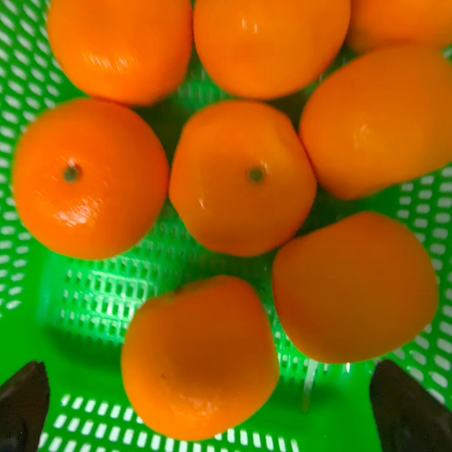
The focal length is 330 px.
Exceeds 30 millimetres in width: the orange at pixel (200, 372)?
Yes.
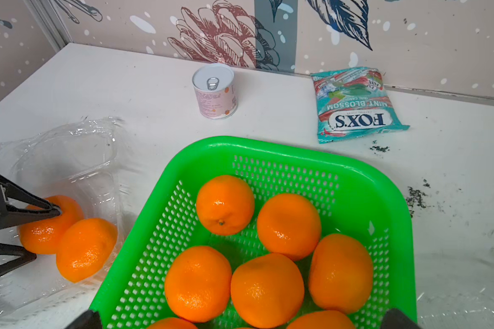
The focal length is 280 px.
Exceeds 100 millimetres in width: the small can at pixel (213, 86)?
No.
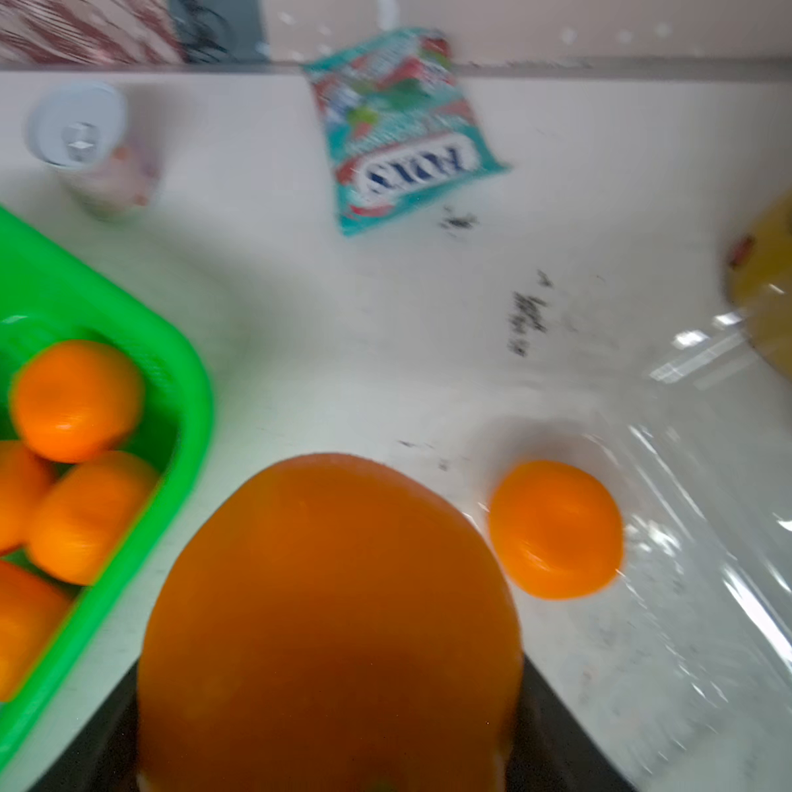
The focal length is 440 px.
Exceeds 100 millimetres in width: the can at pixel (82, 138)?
No.
